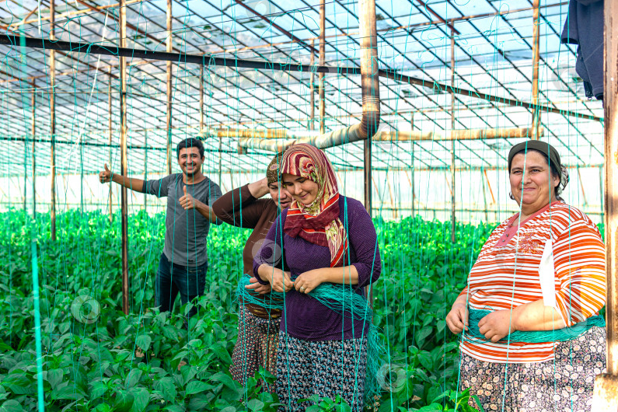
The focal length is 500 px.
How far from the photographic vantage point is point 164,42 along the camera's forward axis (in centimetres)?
1340

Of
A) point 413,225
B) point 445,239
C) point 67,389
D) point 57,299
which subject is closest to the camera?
point 67,389

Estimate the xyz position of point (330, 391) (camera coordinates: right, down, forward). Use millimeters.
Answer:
(75, 641, 1732)

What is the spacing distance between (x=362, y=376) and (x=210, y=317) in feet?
4.23

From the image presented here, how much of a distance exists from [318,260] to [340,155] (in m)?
14.5

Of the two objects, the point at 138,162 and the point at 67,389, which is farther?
the point at 138,162

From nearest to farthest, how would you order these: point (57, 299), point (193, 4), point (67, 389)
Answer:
1. point (67, 389)
2. point (57, 299)
3. point (193, 4)

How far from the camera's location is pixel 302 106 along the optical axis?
16480mm

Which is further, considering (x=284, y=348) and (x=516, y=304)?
(x=284, y=348)

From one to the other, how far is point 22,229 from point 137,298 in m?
6.81

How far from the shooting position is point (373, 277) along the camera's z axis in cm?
176

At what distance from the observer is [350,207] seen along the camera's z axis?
1752 millimetres

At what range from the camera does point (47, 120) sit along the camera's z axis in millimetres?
20098

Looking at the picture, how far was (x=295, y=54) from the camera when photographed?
42.3ft

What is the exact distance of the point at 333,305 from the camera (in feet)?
5.64

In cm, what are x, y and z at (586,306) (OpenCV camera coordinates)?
(78, 28, 140)

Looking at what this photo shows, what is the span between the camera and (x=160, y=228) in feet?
20.2

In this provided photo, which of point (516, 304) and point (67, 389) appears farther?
point (67, 389)

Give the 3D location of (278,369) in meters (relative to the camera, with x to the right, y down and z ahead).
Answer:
(-0.11, 0.62, 1.89)

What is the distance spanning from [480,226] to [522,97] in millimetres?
7484

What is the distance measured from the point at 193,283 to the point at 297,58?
10.3m

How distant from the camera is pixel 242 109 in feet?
55.4

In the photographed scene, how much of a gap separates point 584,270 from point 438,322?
1.44m
